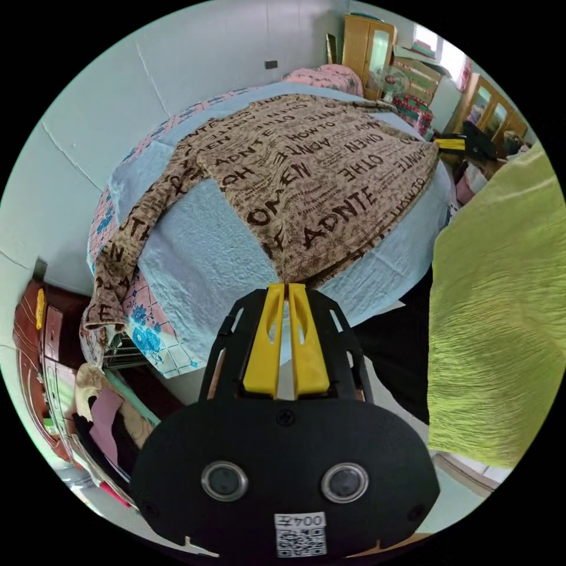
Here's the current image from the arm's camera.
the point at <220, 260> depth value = 30 cm
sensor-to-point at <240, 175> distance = 33 cm
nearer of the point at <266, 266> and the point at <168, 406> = The point at <266, 266>
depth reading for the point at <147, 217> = 29 cm
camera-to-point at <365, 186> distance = 32 cm
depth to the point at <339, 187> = 32 cm
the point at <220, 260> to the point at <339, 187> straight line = 30 cm
